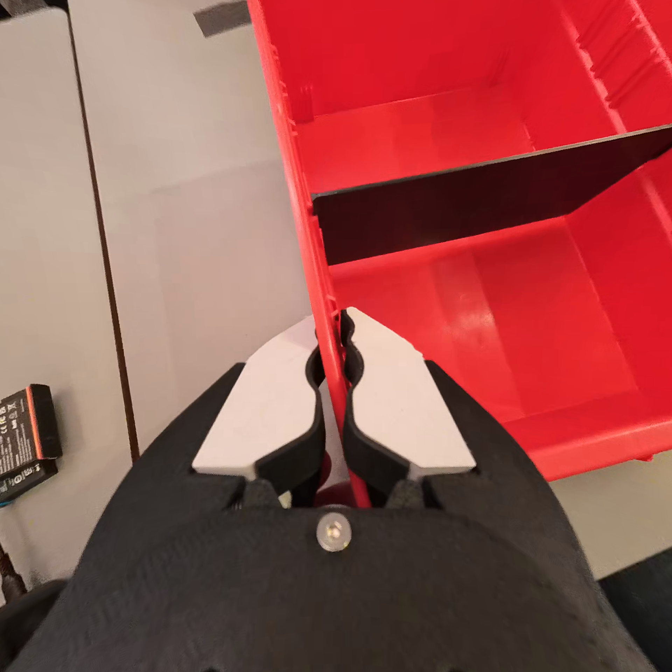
Relative to the camera, the spot at (619,216) sits at a depth of 17.8 centimeters.
Between the spot at (562,441) and the spot at (227,425), the one that comes first in depth is the spot at (227,425).
The spot at (211,112) is farther from the camera than the spot at (348,23) by 10.5 centimeters.
A straight line from the spot at (562,441) to the spot at (348,23) would be 27.6 centimeters long.
In this image, the depth of the spot at (573,275) is roughly 20.3 centimeters.
The camera depth at the spot at (432,138) is 22.6 centimeters.
A straight line from the spot at (619,216) to the spot at (432,138) would be 13.9 centimeters long.
